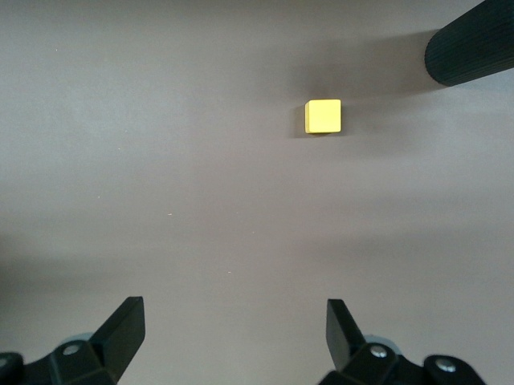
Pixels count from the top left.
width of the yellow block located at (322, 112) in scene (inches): 2.2
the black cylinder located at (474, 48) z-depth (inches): 15.6
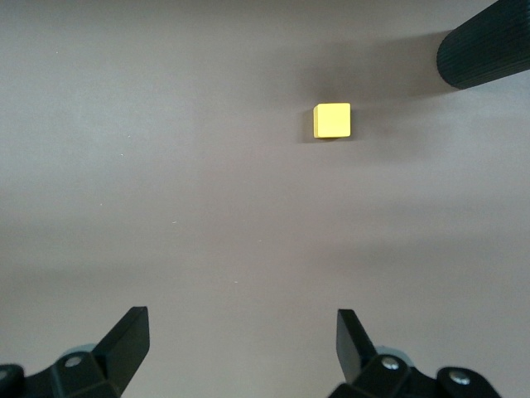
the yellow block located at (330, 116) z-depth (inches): 19.0
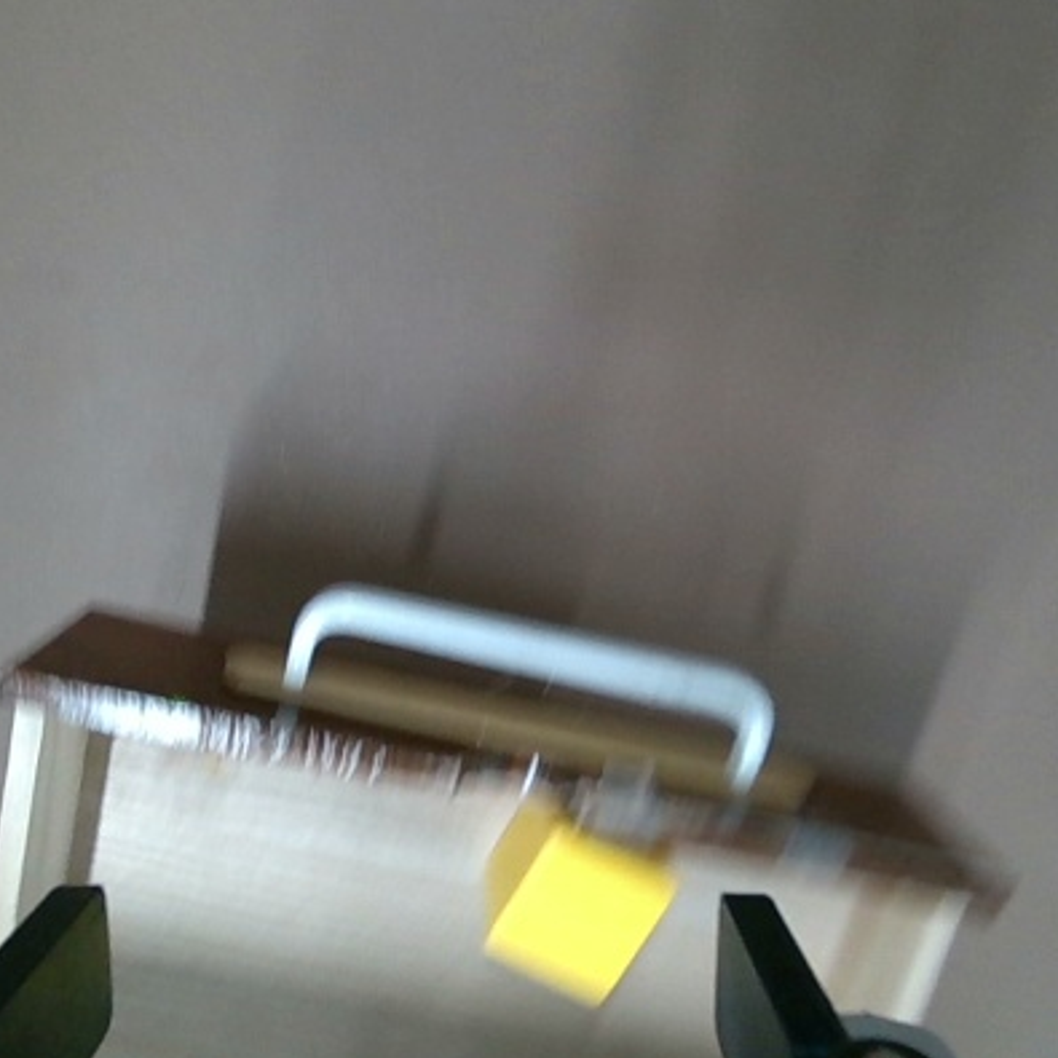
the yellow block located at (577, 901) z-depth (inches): 14.2
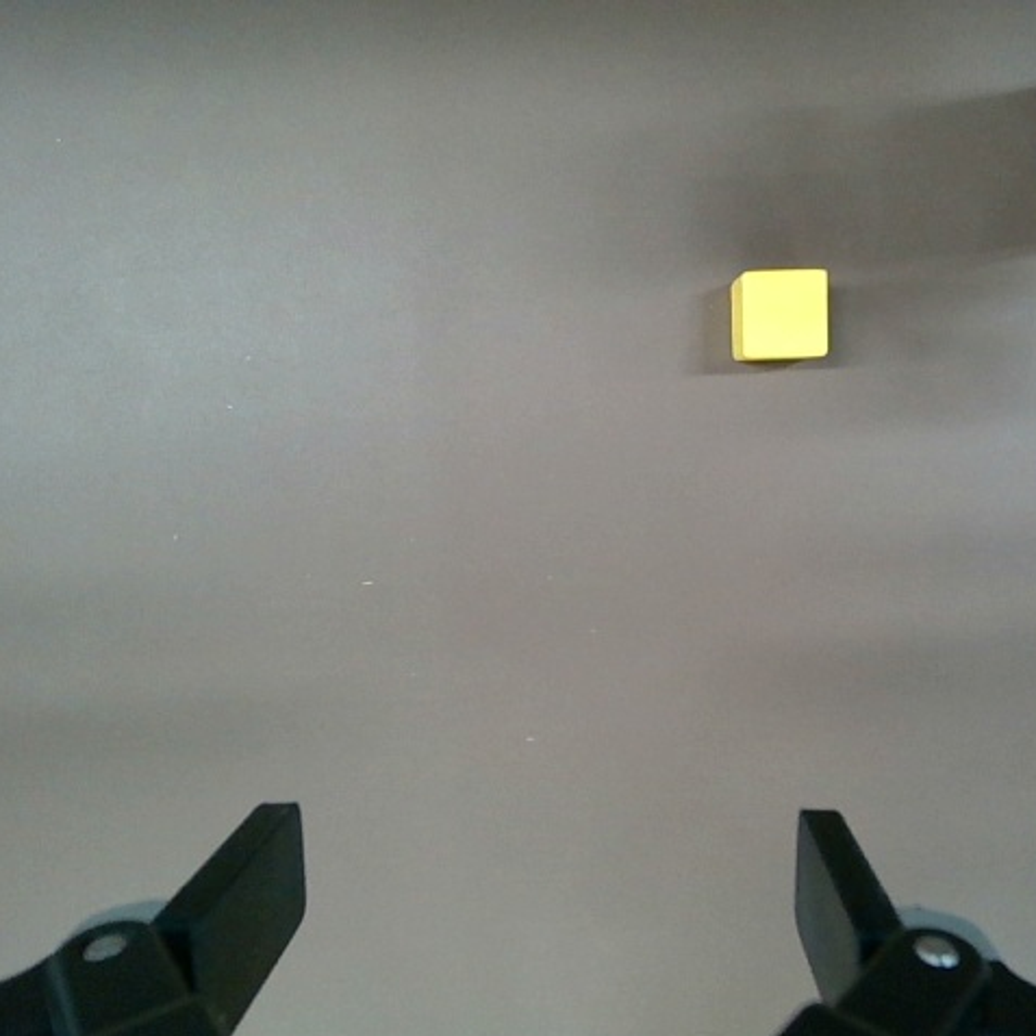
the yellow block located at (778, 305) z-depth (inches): 19.0
